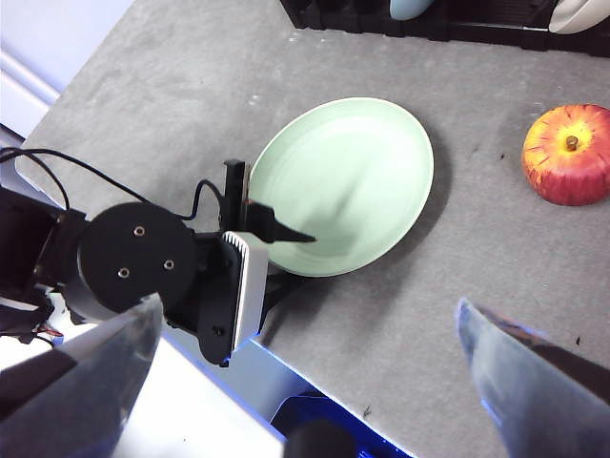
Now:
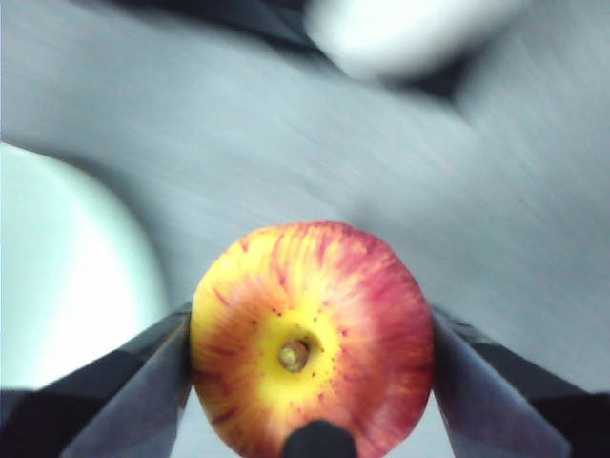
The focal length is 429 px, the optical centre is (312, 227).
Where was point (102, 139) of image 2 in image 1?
[403, 97]
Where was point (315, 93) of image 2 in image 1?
[534, 60]
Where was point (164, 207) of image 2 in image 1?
[438, 126]
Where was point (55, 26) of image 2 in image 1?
[376, 46]
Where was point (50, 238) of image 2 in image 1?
[375, 145]
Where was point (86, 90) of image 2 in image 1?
[393, 75]
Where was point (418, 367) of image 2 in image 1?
moved
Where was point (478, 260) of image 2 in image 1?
out of view
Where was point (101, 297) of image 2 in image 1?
[403, 170]
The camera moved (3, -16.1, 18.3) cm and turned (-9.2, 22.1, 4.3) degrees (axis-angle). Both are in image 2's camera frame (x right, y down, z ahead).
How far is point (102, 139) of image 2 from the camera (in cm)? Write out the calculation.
Same point in image 1: (403, 97)
Lens distortion: small
Without the rotation = (403, 97) rotated by (9.2, -22.1, -4.3) degrees = (222, 16)
Shift in y = 16 - 139 = -123 px
Pixels from centre = 16 - 227 = -211 px
Depth = (focal length * move down - pixels from centre * move ahead) / shift = (429 * (-16.1) - (-211) * 18.3) / (-123) = (-6906.9 - (-3861.3)) / (-123) = -3045.6 / (-123) = 24.8 cm
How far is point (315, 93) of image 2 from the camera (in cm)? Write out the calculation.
Same point in image 1: (534, 60)
Lens distortion: small
Without the rotation = (534, 60) rotated by (9.2, -22.1, -4.3) degrees = (346, -12)
Shift in y = -12 - 93 = -105 px
Pixels from centre = -12 - 227 = -239 px
Depth = (focal length * move down - pixels from centre * move ahead) / shift = (429 * (-16.1) - (-239) * 18.3) / (-105) = (-6906.9 - (-4373.7)) / (-105) = -2533.2 / (-105) = 24.1 cm
